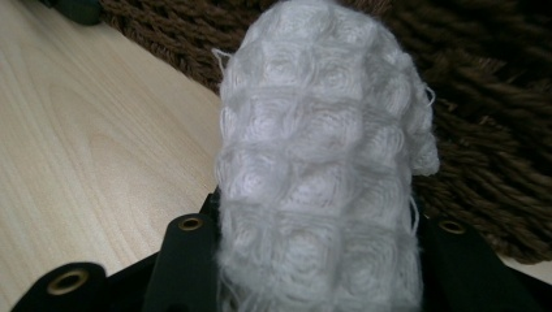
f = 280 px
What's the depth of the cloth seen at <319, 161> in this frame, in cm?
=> Somewhere near 6 centimetres.
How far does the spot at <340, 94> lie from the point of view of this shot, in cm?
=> Close to 7 centimetres.
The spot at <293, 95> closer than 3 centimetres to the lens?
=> no
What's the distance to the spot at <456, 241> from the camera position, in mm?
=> About 67 millimetres from the camera.
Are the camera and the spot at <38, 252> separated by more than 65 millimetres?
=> yes
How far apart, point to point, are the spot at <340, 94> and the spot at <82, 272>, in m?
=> I'd say 0.07 metres.
